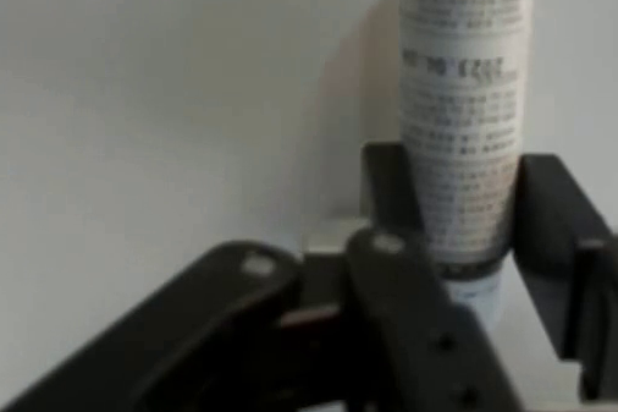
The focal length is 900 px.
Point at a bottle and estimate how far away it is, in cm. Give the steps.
Position in the image: (465, 82)
Endpoints: (399, 101), (523, 108)
Apparent size = √((523 - 399)² + (108 - 101)²) = 124 px
Real size ≈ 2.2 cm
Depth = focal length · real size / apparent size = 900 · 2.2 / 124 = 16.0 cm
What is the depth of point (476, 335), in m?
0.10
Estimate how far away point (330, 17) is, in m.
0.18
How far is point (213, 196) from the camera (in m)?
0.20
